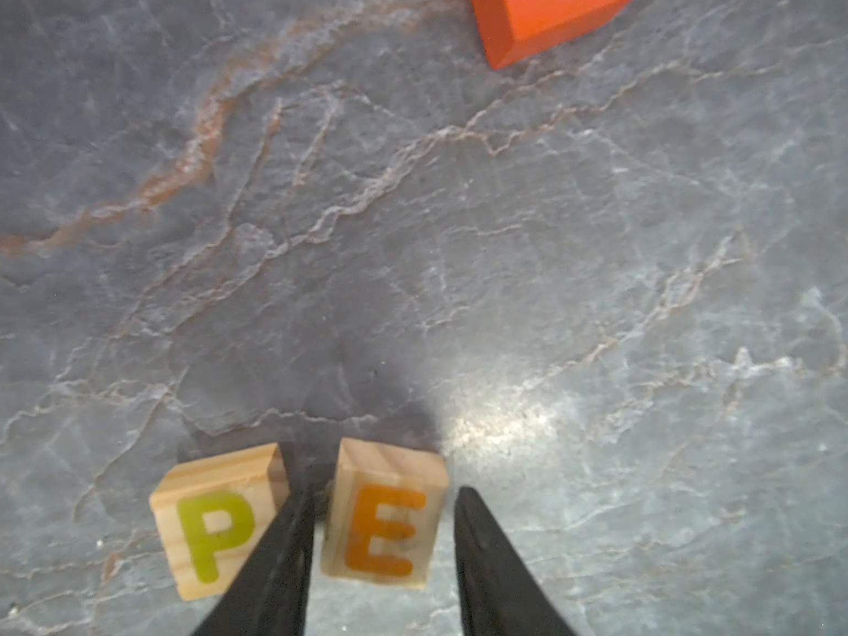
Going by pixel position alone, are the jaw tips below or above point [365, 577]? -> above
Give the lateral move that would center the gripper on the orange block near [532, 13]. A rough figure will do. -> right 3cm
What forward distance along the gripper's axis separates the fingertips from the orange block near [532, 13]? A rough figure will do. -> 3cm
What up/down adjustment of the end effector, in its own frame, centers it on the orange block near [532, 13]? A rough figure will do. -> up 10cm
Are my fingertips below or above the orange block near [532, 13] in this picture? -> below
